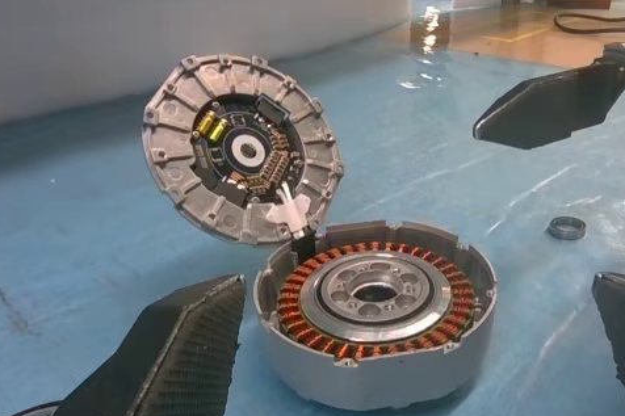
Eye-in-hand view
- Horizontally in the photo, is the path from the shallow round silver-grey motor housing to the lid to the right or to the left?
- left
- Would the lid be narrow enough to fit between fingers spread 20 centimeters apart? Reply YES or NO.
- YES
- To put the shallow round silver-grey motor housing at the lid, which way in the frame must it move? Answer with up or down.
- up
